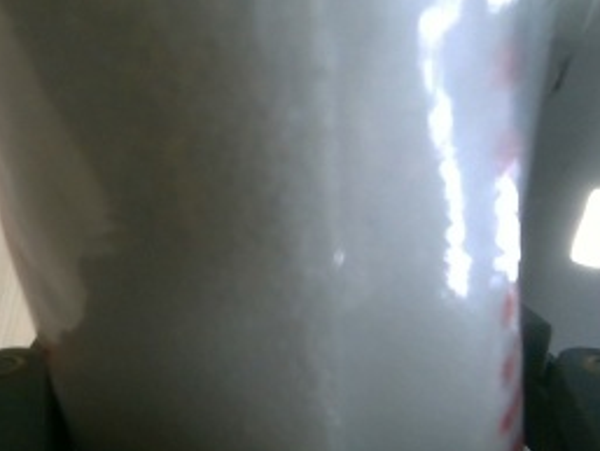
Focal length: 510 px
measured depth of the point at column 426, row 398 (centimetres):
6.3
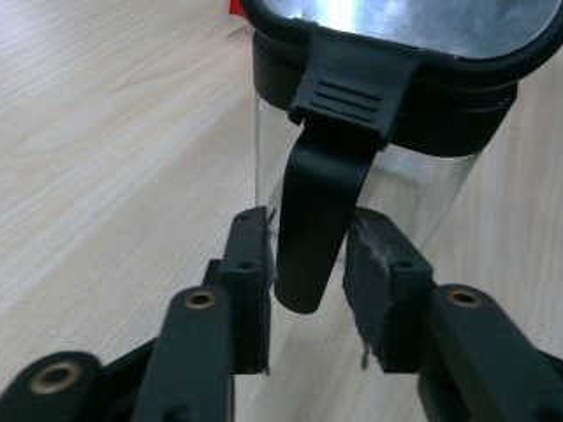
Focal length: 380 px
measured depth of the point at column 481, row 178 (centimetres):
19.9
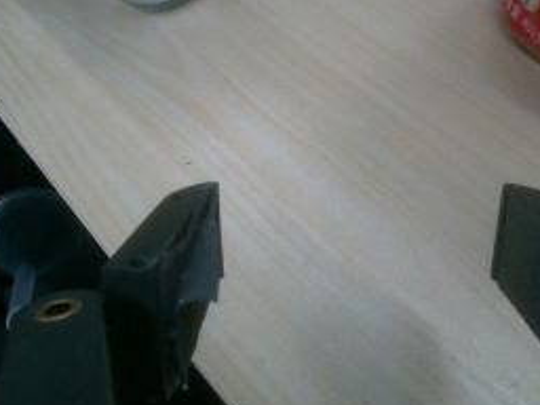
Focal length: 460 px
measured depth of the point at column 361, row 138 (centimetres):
17.0
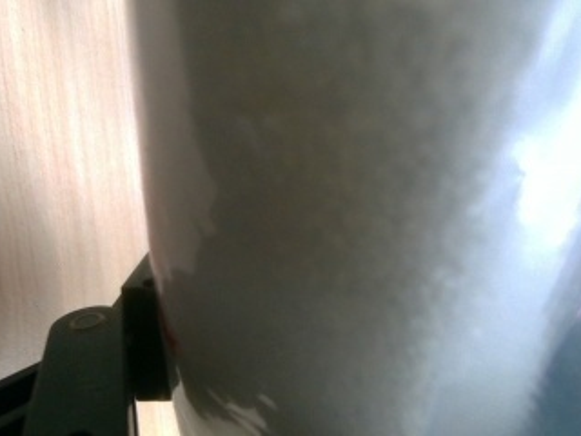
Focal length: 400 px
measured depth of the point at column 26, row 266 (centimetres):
14.0
